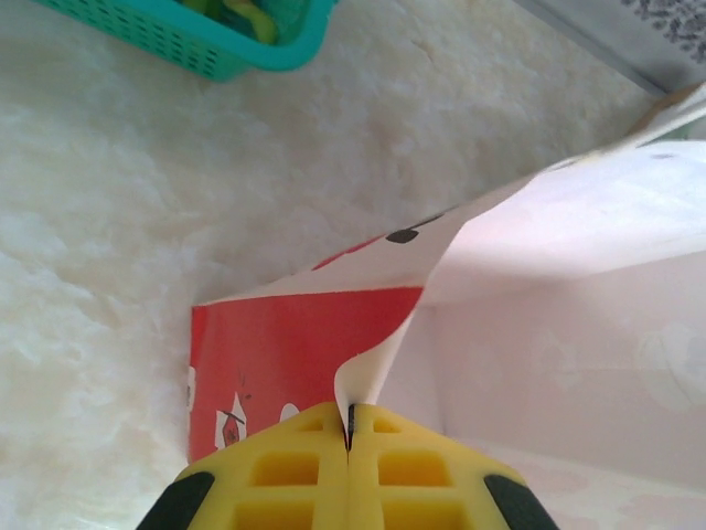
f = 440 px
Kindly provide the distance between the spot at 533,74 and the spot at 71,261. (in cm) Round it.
48 cm
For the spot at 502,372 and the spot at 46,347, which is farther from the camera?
the spot at 502,372
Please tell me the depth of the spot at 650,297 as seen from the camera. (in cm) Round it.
24 cm
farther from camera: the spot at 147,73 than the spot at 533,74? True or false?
false
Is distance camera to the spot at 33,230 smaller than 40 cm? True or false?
true
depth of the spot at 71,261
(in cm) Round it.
28 cm
